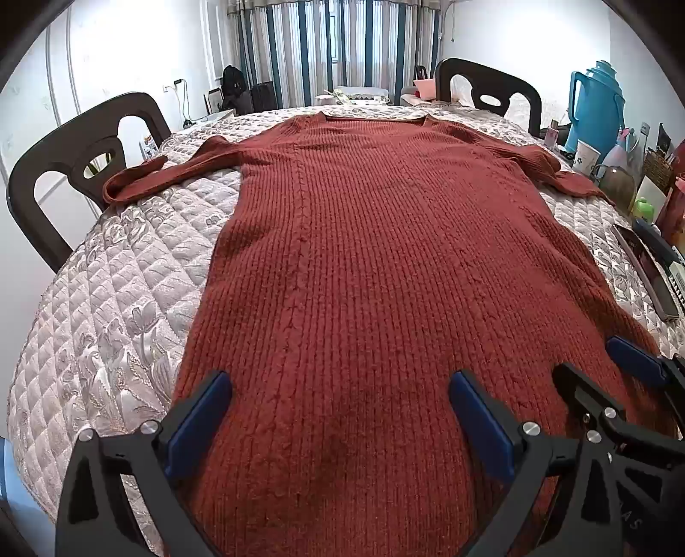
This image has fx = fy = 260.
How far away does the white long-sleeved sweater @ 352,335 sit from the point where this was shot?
I don't see a white long-sleeved sweater.

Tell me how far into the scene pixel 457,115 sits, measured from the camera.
503 millimeters.

